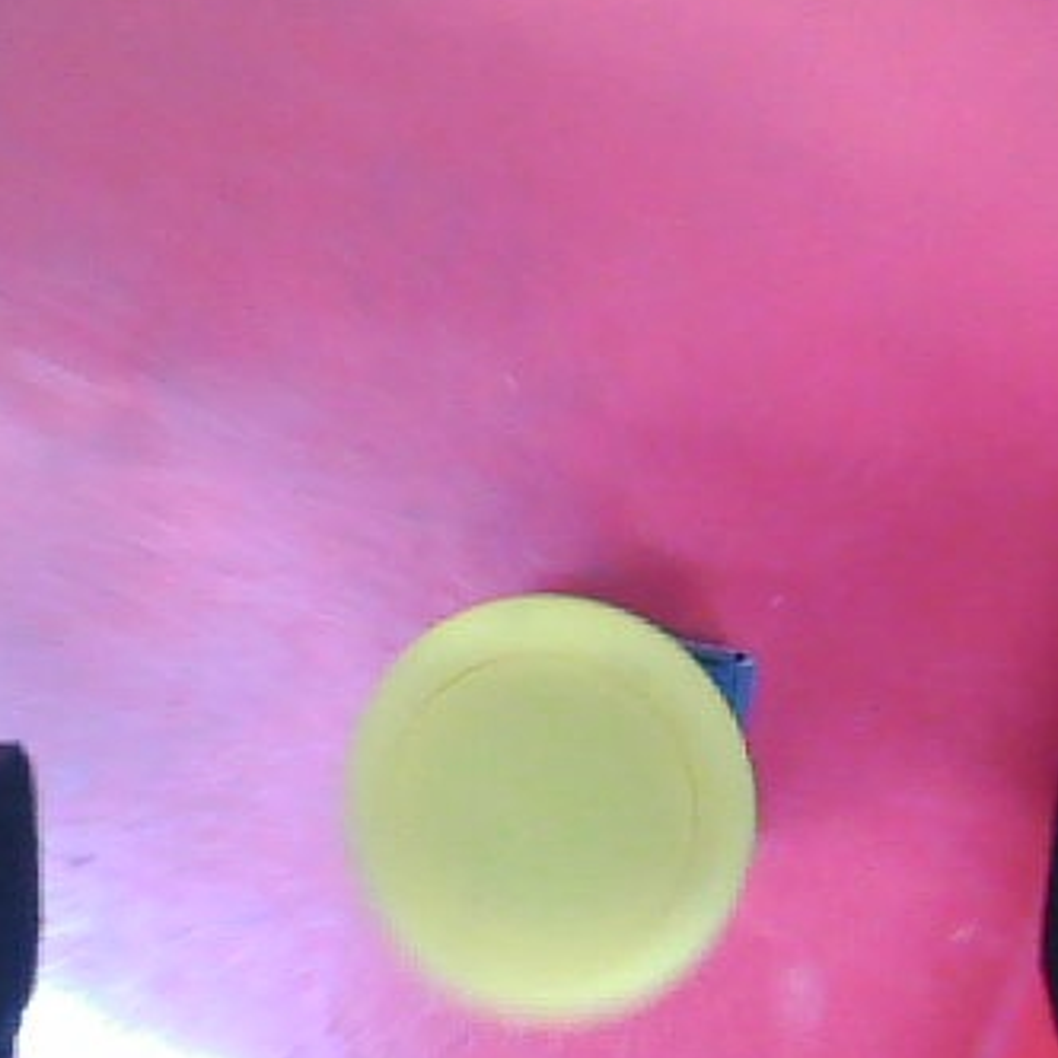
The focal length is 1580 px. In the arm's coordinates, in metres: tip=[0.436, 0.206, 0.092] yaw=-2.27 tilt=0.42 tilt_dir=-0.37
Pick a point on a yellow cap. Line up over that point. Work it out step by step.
Yellow cap: pixel (556, 804)
Where the gripper would land: (582, 785)
Error right in the picture ≈ -0.002 m
Error up in the picture ≈ -0.002 m
Picture right, in the arm's axes = (cos(yaw), sin(yaw)) = (cos(-2.27), sin(-2.27)) = (-0.644, -0.765)
Picture up, in the arm's axes = (-sin(yaw), cos(yaw)) = (0.765, -0.644)
Move = error right × picture right + error up × picture up = -0.002 × (-0.644, -0.765) + (-0.002) × (0.765, -0.644) = (0.000, 0.003) m
Target = tip + move = (0.436, 0.206) + (0.000, 0.003) = (0.436, 0.209) m
Length of the move = √(0.000² + 0.003²) = 0.003 m
Lined up already (within 0.02 m)? 0.003 < 0.02, so yes
